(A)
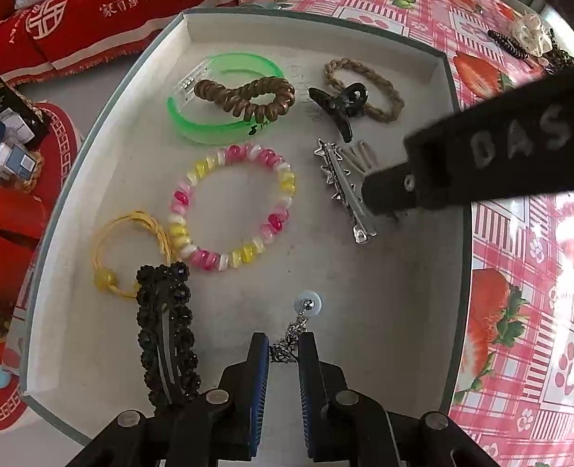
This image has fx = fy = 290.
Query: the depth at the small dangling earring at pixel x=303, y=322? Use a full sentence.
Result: The camera sees the small dangling earring at pixel x=303, y=322 at a depth of 13.4 centimeters.
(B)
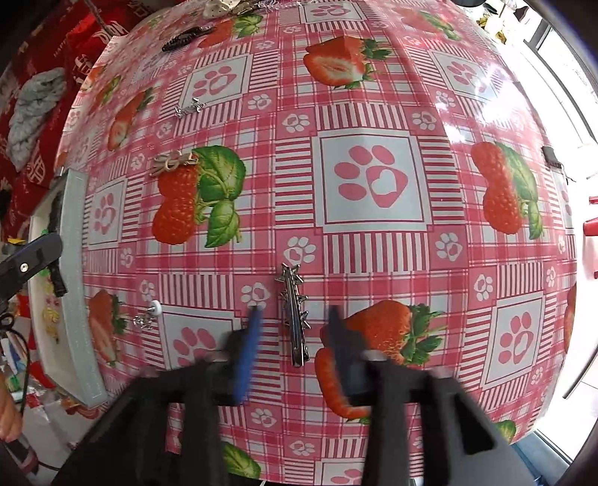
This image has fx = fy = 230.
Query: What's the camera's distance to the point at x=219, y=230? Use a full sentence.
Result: Relative to the camera, the point at x=219, y=230 sits at a depth of 15.2 centimeters.
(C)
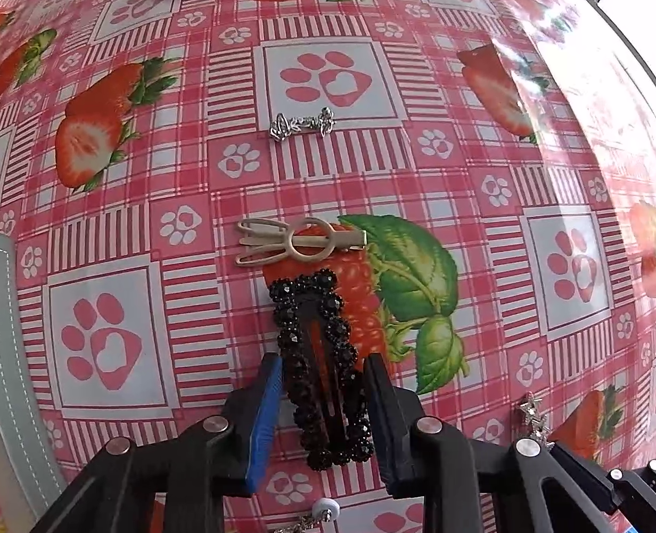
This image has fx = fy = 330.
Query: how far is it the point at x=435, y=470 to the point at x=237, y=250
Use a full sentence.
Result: distance from the point at x=435, y=470 to the point at x=237, y=250 is roughly 11.2 centimeters
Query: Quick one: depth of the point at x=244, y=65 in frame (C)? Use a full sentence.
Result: Looking through the camera, the point at x=244, y=65 in frame (C) is about 15.5 centimeters away.
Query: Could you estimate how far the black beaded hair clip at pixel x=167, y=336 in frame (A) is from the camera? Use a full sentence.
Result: Along the camera's viewing axis, the black beaded hair clip at pixel x=167, y=336 in frame (A) is 11.8 centimeters out.
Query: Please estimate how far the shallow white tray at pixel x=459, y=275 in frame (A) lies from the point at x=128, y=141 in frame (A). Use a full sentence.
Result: The shallow white tray at pixel x=459, y=275 in frame (A) and the point at x=128, y=141 in frame (A) sit about 20.9 centimeters from each other.
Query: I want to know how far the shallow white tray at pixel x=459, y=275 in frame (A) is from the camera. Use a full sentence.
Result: Along the camera's viewing axis, the shallow white tray at pixel x=459, y=275 in frame (A) is 11.9 centimeters out.
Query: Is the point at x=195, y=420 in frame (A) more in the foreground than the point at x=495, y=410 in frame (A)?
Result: Yes
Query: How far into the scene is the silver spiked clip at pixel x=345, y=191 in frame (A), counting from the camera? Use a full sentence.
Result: The silver spiked clip at pixel x=345, y=191 in frame (A) sits 15.2 centimeters from the camera.
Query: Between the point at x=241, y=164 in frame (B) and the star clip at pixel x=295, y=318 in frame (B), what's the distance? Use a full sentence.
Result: Measured in 3D, the distance from the point at x=241, y=164 in frame (B) to the star clip at pixel x=295, y=318 in frame (B) is 11.1 centimeters.
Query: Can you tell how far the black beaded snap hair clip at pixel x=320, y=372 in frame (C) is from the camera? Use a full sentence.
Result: From the look of it, the black beaded snap hair clip at pixel x=320, y=372 in frame (C) is 12.2 centimeters from the camera.
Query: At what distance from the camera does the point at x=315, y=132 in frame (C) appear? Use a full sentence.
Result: The camera is separated from the point at x=315, y=132 in frame (C) by 15.0 centimeters.
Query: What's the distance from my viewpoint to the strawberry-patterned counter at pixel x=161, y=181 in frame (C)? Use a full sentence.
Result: The estimated depth of the strawberry-patterned counter at pixel x=161, y=181 in frame (C) from the camera is 13.8 centimeters.
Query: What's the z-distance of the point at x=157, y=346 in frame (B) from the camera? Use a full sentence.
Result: The point at x=157, y=346 in frame (B) sits 16.0 centimeters from the camera.
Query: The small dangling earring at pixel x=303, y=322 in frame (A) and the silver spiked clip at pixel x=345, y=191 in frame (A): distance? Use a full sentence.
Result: The actual distance between the small dangling earring at pixel x=303, y=322 in frame (A) and the silver spiked clip at pixel x=345, y=191 in frame (A) is close to 7.2 centimeters.
